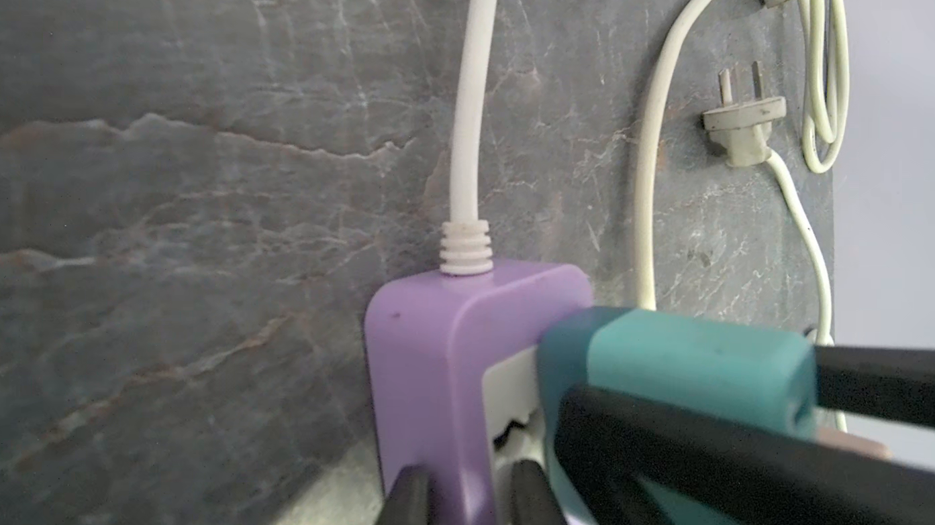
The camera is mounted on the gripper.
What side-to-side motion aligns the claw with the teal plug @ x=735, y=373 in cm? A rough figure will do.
My estimate is 4 cm right.
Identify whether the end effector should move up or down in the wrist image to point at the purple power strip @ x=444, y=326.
Needs to go up.
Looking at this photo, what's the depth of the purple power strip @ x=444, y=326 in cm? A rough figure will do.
Somewhere near 9 cm.
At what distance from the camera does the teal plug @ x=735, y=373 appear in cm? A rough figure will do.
About 7 cm.
